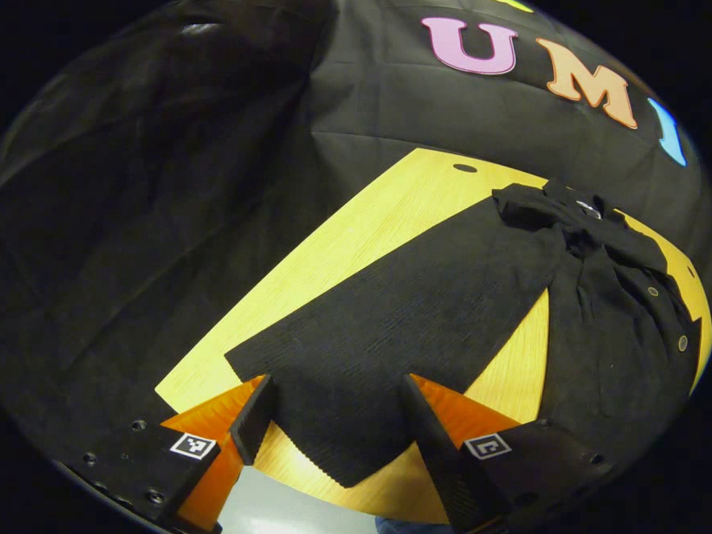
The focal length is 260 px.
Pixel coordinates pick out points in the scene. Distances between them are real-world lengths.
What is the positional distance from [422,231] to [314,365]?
0.19 metres

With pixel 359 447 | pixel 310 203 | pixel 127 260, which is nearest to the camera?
pixel 359 447

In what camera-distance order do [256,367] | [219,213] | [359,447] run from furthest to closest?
1. [219,213]
2. [256,367]
3. [359,447]

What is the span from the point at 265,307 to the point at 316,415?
0.10 meters

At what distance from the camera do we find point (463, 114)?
59.0 cm

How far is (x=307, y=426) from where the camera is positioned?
0.363 feet

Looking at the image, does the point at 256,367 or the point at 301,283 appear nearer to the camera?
the point at 256,367

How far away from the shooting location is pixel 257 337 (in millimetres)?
156

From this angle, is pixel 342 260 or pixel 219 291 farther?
pixel 219 291

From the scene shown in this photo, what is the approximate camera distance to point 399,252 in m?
0.23

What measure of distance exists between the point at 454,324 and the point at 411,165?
0.39 meters

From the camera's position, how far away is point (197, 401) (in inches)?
4.40

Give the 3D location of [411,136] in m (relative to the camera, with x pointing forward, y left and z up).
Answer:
(0.707, -0.183, 0.473)

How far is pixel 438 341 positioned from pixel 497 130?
756 mm

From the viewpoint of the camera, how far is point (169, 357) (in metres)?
0.40

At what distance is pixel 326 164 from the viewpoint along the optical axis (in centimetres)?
86.2

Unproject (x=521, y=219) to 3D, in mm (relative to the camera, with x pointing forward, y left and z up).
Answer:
(259, -202, 68)

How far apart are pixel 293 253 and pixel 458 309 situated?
0.15 m

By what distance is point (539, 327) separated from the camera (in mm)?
158

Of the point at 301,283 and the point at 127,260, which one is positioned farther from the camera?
the point at 127,260

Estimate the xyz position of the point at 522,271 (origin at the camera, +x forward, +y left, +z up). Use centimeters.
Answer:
(20.3, -15.7, -0.3)

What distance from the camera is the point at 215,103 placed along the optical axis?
1.183 feet

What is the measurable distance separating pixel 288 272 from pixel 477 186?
349 mm
